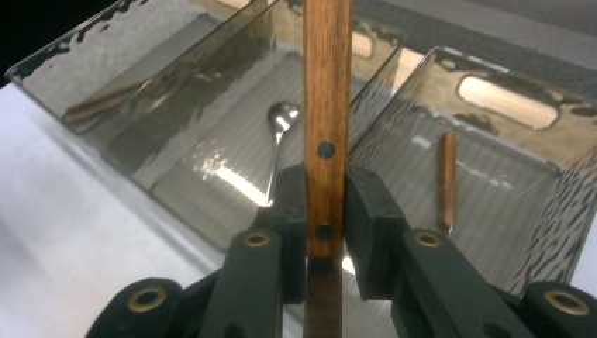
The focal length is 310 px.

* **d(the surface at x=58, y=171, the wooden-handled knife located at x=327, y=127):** 385 millimetres
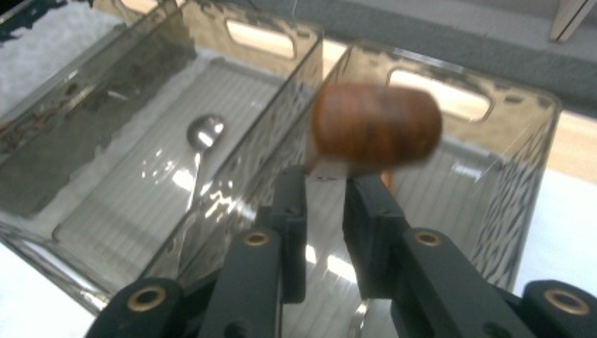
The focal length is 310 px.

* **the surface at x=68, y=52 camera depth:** 390 millimetres
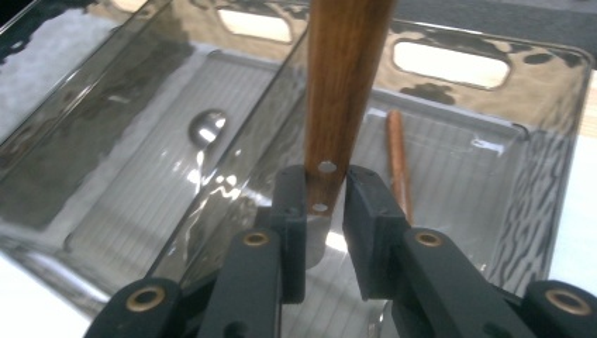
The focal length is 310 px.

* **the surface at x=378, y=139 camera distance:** 270 millimetres
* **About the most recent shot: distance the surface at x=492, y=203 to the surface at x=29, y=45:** 499 millimetres
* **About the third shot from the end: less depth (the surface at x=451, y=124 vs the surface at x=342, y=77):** the surface at x=342, y=77
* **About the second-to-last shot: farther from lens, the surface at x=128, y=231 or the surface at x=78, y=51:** the surface at x=78, y=51
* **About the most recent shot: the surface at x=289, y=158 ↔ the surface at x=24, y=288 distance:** 257 millimetres
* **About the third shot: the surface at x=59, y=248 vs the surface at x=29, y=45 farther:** the surface at x=29, y=45
